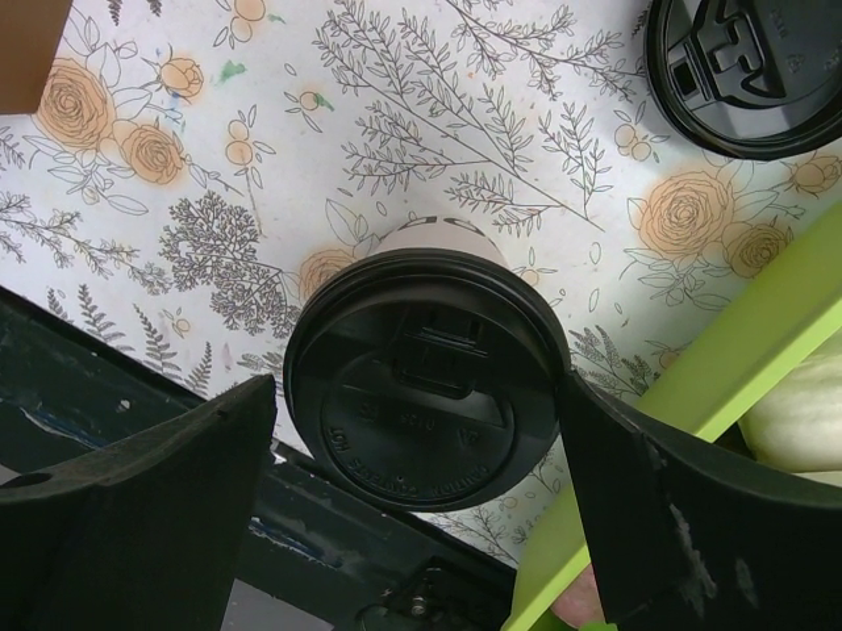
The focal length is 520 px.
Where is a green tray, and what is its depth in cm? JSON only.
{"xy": [787, 312], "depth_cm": 19.5}
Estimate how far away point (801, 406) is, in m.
0.20
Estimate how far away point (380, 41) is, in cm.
21.7
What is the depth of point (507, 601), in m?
0.36
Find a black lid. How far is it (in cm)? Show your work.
Pixel: (428, 360)
Edges: (286, 355), (556, 403)
Size in the image = √((556 - 286)² + (403 - 355)²) = 274 px
Actual size ≈ 8.0 cm
Depth = focal length × actual size / size in the image = 520 × 8.0 / 274 = 15.2 cm
